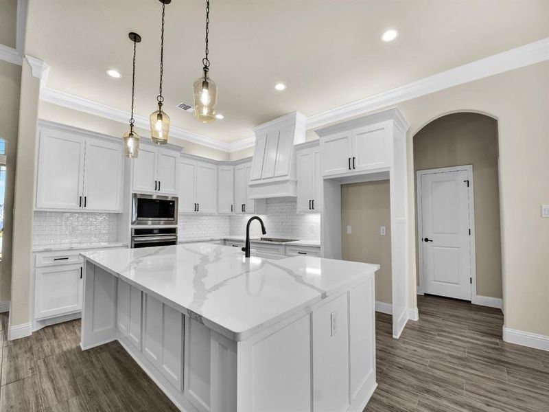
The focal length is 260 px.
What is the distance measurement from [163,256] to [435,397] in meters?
2.41

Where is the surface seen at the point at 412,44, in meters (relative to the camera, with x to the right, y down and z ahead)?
(1.41, -1.65, 2.70)

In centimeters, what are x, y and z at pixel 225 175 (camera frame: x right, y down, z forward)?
(-106, -66, 566)

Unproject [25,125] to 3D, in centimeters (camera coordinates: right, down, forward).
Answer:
(-280, -91, 296)

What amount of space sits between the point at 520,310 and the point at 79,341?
4.65 m

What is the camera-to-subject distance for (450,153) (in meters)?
4.30

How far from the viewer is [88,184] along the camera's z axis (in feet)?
12.2

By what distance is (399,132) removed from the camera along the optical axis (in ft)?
11.0

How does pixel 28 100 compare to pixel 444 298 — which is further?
pixel 444 298

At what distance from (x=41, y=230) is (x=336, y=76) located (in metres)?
4.42

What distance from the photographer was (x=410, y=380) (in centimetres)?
215

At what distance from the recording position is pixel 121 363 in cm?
233

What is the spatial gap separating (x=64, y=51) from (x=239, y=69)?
6.14ft

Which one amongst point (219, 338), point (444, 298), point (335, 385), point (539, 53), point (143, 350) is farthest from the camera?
point (444, 298)

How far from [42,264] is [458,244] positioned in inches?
230

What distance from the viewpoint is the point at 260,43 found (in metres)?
2.70

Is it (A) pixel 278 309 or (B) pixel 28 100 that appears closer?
(A) pixel 278 309

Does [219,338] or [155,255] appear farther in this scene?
[155,255]

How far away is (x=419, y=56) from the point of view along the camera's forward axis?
2895 millimetres

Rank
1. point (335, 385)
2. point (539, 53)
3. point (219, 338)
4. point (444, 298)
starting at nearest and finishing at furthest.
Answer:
1. point (219, 338)
2. point (335, 385)
3. point (539, 53)
4. point (444, 298)

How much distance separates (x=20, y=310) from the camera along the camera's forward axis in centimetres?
290

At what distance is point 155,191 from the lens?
170 inches

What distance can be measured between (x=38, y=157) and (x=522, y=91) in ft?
18.5
